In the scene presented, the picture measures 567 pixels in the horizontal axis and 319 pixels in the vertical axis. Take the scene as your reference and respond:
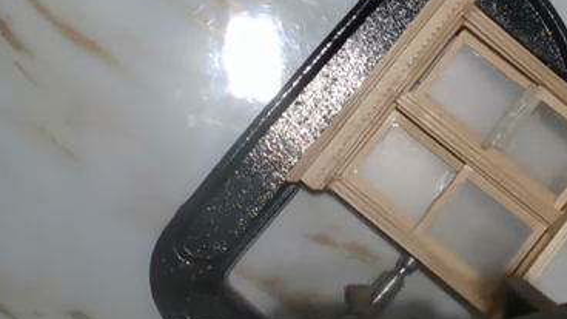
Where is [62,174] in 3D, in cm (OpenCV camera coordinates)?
(-13.1, 0.9, 42.2)

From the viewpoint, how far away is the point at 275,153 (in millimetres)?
417

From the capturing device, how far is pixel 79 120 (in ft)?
1.39

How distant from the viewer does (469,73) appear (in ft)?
1.36

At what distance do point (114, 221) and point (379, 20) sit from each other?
0.653ft

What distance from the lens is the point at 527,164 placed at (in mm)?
419

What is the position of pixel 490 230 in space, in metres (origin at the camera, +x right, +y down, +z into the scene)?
(0.124, 0.042, 0.411)

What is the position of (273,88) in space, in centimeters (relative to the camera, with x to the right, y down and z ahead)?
(-0.6, -4.3, 42.5)

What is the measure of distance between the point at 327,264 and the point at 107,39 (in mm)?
190

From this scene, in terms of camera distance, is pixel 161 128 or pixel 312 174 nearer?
pixel 312 174

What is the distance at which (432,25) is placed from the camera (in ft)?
1.30

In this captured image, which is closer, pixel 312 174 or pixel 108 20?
pixel 312 174

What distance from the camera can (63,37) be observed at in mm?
423

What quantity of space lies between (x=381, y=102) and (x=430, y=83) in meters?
0.04

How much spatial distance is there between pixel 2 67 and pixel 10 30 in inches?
0.89

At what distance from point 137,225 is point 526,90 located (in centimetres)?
24.5

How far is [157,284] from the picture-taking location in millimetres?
411

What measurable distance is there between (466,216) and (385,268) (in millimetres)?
58

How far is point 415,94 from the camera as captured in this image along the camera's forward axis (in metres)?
0.41

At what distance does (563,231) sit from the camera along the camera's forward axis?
0.39m
